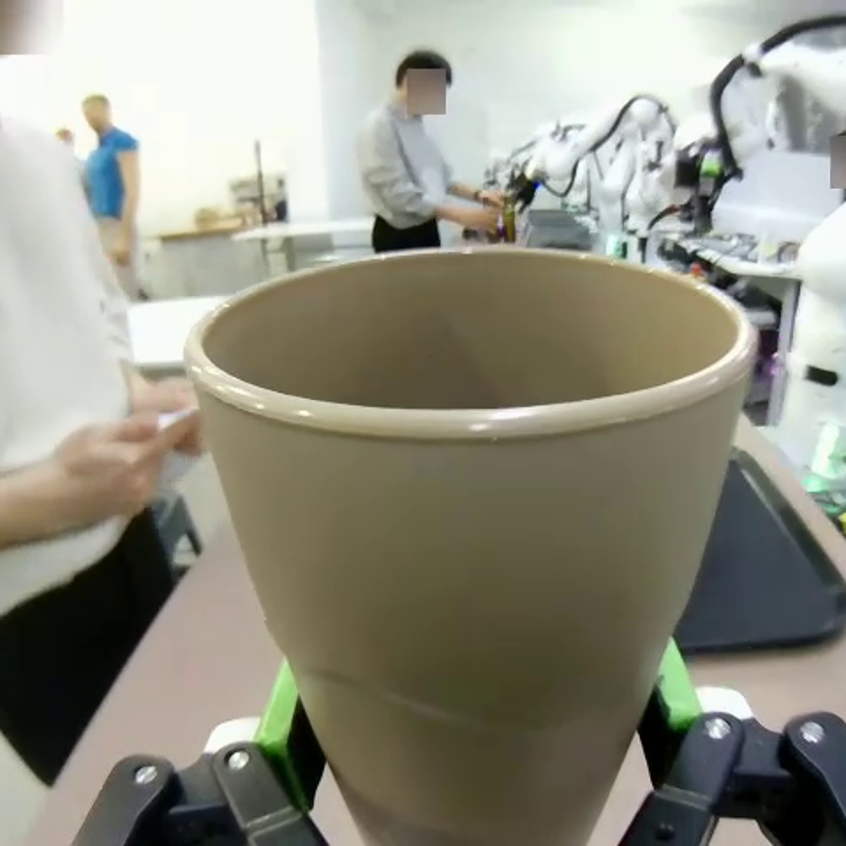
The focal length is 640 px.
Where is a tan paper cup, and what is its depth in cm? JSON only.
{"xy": [469, 445], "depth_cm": 5.8}
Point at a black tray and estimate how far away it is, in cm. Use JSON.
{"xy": [771, 591], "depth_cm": 46.2}
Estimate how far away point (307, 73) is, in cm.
345.8
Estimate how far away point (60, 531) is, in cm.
49.4
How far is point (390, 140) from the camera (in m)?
2.330
